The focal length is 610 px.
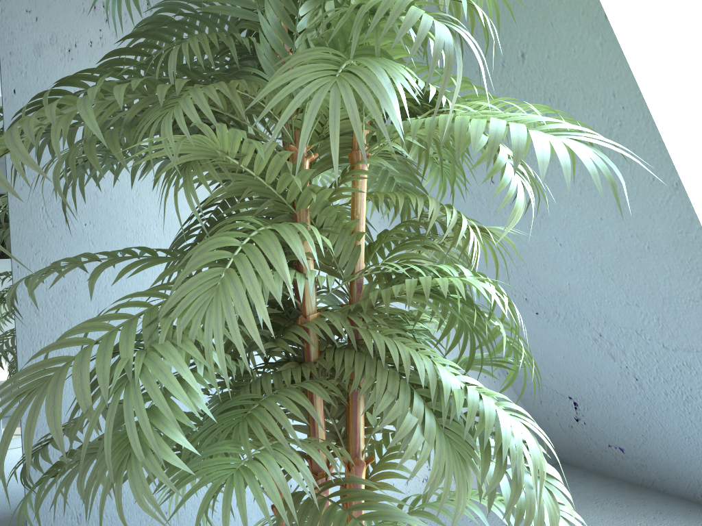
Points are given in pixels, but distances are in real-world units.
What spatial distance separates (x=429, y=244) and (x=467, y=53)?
0.80 metres

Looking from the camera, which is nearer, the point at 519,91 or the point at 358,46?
the point at 358,46

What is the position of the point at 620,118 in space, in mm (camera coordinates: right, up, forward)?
(657, 354, 1485)

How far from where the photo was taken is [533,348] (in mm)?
2411

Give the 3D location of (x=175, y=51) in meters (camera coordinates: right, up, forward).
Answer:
(-0.24, 0.29, 0.83)

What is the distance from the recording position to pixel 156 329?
2.34 feet

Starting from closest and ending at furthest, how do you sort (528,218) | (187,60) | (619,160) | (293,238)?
1. (293,238)
2. (187,60)
3. (619,160)
4. (528,218)

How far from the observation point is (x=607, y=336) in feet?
6.76

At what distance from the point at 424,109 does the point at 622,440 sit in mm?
1921

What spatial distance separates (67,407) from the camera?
1.75 m

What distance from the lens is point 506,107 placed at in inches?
66.8

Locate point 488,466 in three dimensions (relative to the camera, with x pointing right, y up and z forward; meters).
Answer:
(0.18, -0.26, 0.79)

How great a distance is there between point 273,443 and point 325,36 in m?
0.53

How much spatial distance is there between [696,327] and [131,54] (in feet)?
5.42

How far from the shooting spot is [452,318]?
1050mm

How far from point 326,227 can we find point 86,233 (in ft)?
3.71

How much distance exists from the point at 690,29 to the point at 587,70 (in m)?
0.32

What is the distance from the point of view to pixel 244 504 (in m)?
0.66

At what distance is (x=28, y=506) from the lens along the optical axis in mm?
1695

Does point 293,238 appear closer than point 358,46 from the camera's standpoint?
Yes

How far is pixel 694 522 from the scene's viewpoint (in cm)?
219

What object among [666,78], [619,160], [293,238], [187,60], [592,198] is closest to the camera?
[293,238]

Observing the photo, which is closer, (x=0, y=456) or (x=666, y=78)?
(x=0, y=456)
